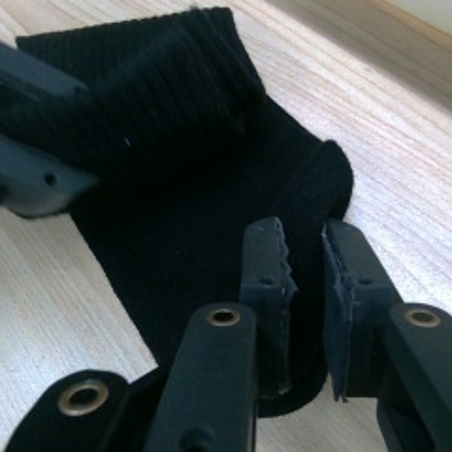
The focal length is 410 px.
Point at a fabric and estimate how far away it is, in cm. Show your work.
Position in the image: (208, 164)
Edges: (102, 266), (295, 122)
Span in pixels = √((295 − 102)² + (266 − 122)²) = 241 px
Physical span ≈ 8.3 cm
Depth = focal length × physical span / span in pixels = 410 × 8.3 / 241 = 14.1 cm
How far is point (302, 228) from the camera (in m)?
0.100
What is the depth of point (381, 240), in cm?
12.9
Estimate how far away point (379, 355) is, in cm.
6.6
